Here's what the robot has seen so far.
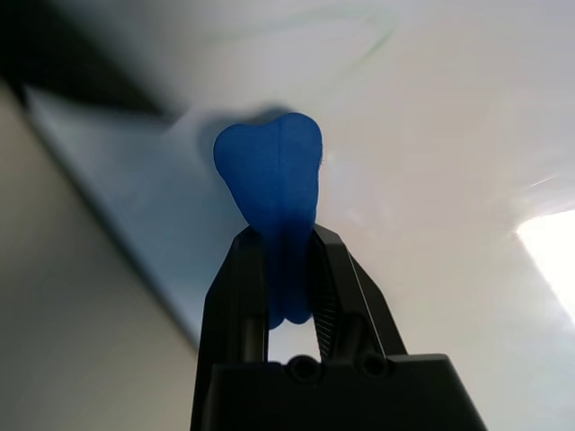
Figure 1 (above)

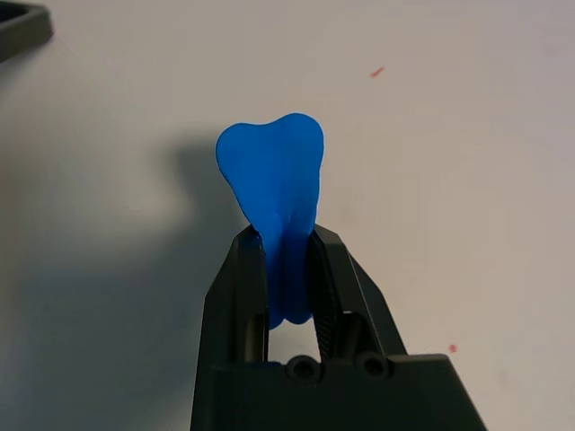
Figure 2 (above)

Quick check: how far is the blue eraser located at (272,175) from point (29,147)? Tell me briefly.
Close to 13.2 cm.
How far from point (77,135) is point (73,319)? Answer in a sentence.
It's about 9.0 cm.
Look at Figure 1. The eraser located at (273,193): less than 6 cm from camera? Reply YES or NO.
NO
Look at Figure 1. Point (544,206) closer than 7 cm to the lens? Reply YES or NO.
NO
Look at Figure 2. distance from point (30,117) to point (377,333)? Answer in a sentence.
That's roughly 18.9 cm.
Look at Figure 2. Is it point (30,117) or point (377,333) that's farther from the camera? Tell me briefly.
Looks like point (30,117).
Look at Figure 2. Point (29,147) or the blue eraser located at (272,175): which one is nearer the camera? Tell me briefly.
Should be the blue eraser located at (272,175).
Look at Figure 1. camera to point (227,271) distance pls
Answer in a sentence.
I'd say 9.6 cm.
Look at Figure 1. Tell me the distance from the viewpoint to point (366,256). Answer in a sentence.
Its depth is about 15.7 cm.
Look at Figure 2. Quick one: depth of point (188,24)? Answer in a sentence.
It's about 19.5 cm away.
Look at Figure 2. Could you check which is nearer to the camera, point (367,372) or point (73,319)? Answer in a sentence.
Point (367,372) is nearer the lens.
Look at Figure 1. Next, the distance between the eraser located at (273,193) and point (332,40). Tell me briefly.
About 5.7 cm, straight-line.
